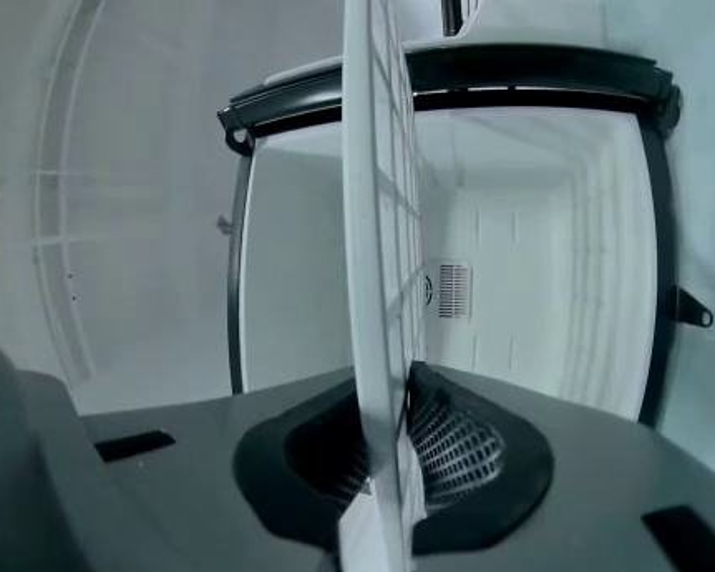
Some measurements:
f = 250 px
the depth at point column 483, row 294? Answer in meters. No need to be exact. 0.37 meters
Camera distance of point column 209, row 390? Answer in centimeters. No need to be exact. 178 centimeters
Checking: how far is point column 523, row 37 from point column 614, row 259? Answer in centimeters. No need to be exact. 24 centimeters
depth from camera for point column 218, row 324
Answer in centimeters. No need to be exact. 230 centimeters
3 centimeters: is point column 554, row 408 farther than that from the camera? Yes
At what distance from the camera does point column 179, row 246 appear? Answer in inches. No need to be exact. 84 inches
